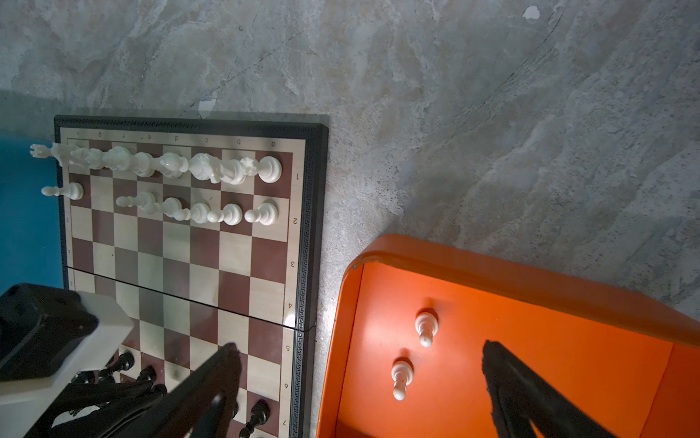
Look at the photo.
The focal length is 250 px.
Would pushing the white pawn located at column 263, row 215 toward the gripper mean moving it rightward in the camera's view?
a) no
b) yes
b
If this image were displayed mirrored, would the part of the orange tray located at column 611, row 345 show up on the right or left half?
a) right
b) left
b
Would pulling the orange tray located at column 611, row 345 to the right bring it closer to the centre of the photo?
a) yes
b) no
b
